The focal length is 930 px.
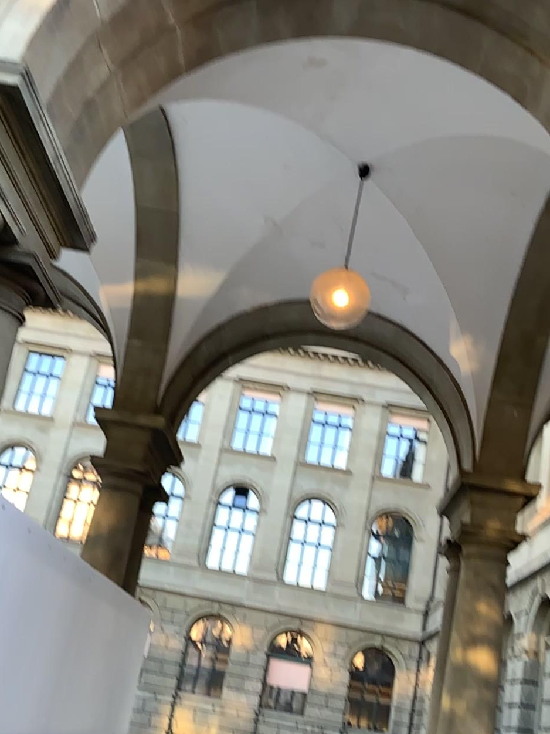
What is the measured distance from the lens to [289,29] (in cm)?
480

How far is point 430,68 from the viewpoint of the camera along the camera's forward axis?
4.83 metres

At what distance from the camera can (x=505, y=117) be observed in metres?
4.81

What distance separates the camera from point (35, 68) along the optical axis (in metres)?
3.94

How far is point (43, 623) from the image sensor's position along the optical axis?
475 cm

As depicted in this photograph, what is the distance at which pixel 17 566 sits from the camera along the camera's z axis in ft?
13.9

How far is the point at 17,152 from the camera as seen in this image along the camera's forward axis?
12.3ft

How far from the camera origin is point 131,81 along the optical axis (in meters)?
4.60

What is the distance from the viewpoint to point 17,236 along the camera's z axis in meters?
3.85
